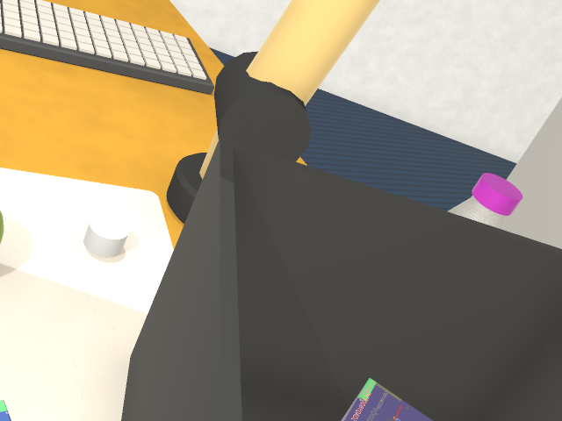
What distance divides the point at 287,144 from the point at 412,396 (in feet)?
0.697

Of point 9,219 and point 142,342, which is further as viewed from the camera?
point 9,219

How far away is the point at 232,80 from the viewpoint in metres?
0.563

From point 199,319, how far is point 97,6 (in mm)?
737

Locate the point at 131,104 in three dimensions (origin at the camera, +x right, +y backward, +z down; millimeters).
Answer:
(-157, -737, -111)

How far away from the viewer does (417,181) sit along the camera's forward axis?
284.0 centimetres

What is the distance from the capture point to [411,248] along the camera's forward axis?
1.356ft

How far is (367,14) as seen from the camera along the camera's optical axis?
52.7 centimetres

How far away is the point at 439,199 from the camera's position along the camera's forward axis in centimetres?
277.7

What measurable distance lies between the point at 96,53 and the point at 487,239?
1.704ft

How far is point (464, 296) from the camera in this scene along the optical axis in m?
0.437

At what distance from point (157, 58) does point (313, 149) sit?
188.0 cm

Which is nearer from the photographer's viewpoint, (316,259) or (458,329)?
(316,259)

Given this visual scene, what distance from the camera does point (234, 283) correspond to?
0.274 meters

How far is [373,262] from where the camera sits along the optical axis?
0.417 m

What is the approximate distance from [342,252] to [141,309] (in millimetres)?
163

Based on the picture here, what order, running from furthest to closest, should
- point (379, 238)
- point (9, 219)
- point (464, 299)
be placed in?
1. point (9, 219)
2. point (464, 299)
3. point (379, 238)

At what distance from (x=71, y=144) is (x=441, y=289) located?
365 millimetres

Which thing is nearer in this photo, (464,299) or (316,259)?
(316,259)

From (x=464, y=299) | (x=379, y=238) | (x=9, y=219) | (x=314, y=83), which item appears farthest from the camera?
(x=314, y=83)

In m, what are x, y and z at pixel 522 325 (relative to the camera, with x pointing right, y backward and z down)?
(0.157, -0.455, 0.075)

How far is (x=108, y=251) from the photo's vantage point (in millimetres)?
521

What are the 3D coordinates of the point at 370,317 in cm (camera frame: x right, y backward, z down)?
(5.6, -44.1, 6.7)
